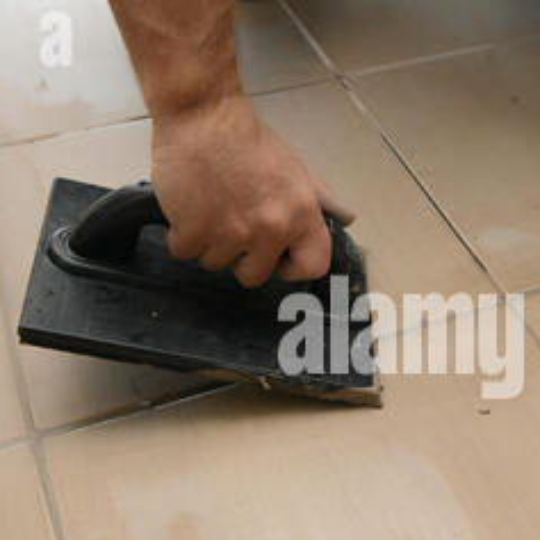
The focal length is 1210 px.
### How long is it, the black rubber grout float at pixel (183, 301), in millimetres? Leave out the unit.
224

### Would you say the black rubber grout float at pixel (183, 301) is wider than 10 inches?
no

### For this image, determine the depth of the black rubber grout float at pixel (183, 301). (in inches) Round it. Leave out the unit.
31

